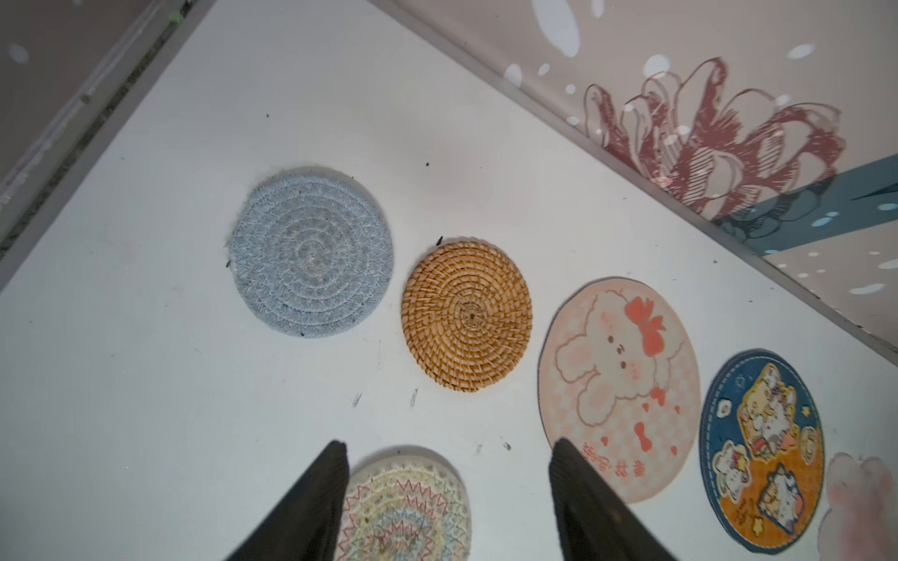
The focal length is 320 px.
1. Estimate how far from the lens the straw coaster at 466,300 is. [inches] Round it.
It's about 10 in away.
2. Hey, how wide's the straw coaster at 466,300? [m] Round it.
0.11 m
